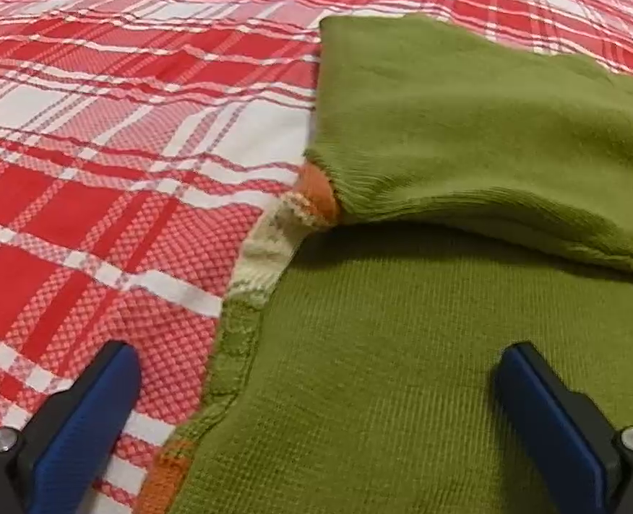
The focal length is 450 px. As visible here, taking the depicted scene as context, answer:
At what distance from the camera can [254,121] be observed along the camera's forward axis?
0.590 ft

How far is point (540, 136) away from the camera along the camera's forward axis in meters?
0.149

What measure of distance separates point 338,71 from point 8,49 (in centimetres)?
26.6

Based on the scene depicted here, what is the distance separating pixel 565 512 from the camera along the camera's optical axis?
65 mm

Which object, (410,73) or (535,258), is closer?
(535,258)

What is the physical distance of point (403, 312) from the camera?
11.4cm

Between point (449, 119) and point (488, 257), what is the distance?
0.056 metres

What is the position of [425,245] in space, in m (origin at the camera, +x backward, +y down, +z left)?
(-0.130, -0.003, -0.032)

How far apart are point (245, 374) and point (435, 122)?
109 millimetres

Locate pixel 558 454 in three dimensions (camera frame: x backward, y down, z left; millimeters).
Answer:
(-73, 41, -48)

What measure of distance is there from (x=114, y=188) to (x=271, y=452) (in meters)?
0.114

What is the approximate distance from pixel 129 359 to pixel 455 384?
7.9 cm

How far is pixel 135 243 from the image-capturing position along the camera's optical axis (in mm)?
133

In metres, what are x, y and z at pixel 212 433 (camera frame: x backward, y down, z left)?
(-0.088, 0.038, 0.022)

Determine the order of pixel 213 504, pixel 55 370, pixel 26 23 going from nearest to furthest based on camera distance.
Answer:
pixel 213 504 < pixel 55 370 < pixel 26 23

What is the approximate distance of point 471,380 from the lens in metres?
0.103

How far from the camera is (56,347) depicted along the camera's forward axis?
0.346 feet

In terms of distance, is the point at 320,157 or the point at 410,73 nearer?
the point at 320,157

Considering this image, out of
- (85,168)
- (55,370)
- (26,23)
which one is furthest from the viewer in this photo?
(26,23)

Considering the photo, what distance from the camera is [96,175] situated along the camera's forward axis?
0.158 m

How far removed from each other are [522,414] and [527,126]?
4.37 inches

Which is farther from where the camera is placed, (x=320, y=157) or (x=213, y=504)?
(x=320, y=157)

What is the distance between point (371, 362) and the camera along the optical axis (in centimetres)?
10.4
